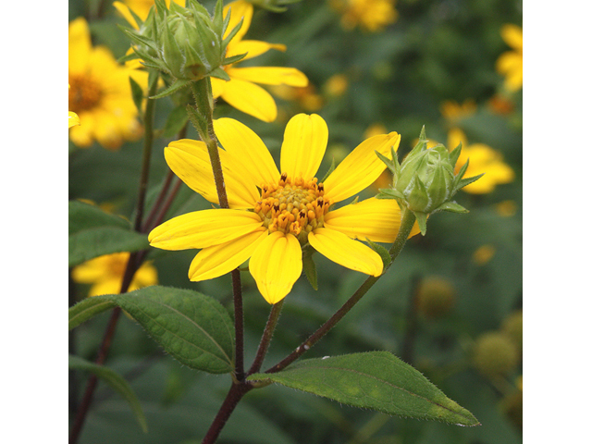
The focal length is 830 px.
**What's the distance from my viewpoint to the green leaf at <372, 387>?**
~20.1 centimetres

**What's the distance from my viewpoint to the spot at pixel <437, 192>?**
~20.3 centimetres

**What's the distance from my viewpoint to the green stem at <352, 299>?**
~21.0 centimetres

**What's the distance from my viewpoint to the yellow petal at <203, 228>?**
~20.6 centimetres

